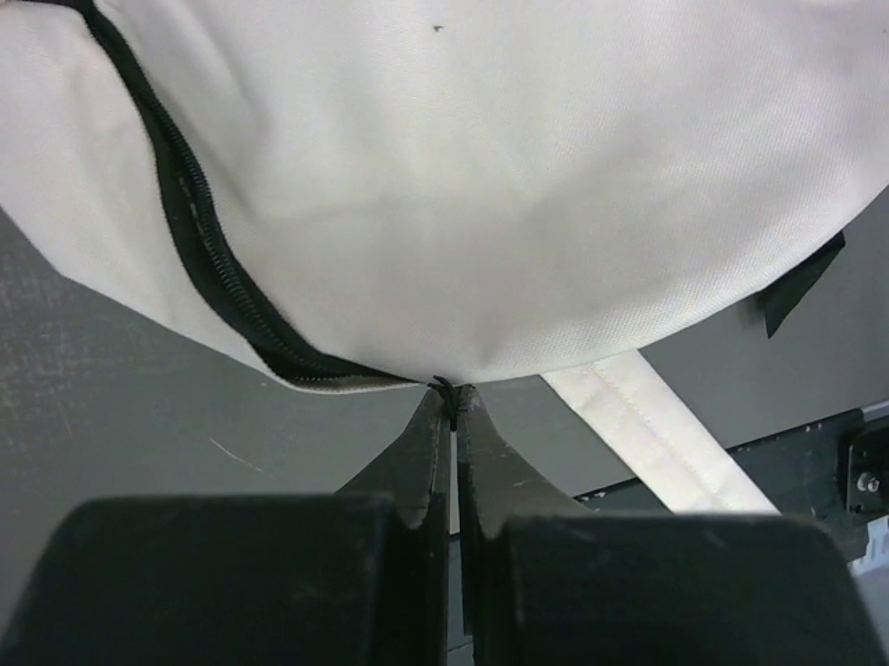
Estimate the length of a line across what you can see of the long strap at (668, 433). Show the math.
Actual size ≈ 4.8 cm
Edge pixels: (631, 469), (691, 413)
Size in the image = √((691 - 631)² + (469 - 413)²) = 82 px
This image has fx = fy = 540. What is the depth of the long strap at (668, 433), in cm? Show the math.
Distance from the camera = focal length · actual size / size in the image = 540 · 4.8 / 82 = 31.6 cm
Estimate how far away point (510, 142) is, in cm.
17.3
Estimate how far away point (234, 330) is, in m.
0.160
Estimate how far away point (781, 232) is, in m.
0.176
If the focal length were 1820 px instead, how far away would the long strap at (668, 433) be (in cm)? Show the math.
Distance from the camera = focal length · actual size / size in the image = 1820 · 4.8 / 82 = 106.5 cm
